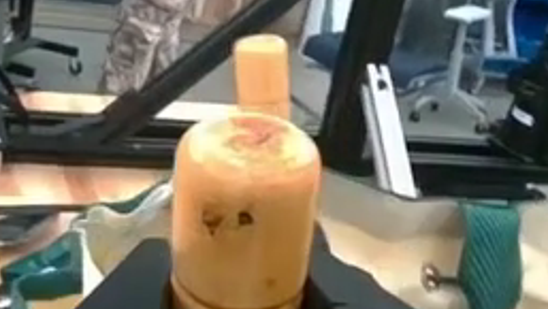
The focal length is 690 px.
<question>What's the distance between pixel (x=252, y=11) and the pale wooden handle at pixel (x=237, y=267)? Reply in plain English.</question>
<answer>That's roughly 0.522 m.</answer>
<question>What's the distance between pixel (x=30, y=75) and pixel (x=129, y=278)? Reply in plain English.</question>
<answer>That's roughly 3.539 m.</answer>
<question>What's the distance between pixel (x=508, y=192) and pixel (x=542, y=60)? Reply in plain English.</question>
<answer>That's roughly 0.141 m.</answer>
